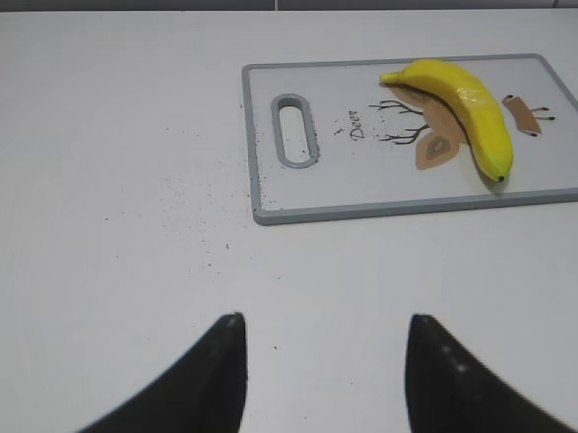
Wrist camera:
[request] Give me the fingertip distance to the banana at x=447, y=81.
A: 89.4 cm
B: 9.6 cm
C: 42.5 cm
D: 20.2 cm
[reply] C
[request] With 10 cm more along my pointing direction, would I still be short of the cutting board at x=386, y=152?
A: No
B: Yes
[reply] B
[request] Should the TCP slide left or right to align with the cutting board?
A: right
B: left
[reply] A
